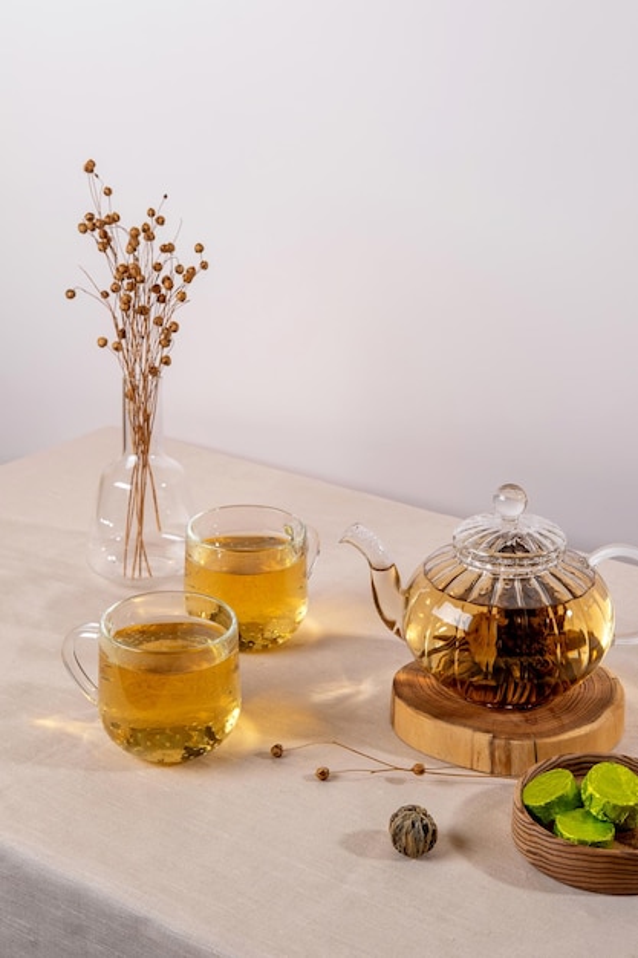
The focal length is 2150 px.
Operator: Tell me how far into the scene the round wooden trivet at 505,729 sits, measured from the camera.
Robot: 130.5 cm
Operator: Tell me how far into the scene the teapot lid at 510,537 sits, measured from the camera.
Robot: 131.4 cm
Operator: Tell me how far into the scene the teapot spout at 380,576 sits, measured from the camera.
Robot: 136.1 cm
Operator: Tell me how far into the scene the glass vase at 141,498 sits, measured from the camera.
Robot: 156.3 cm
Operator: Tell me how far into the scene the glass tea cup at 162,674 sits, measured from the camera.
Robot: 127.5 cm
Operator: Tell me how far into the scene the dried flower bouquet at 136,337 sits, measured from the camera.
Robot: 153.8 cm
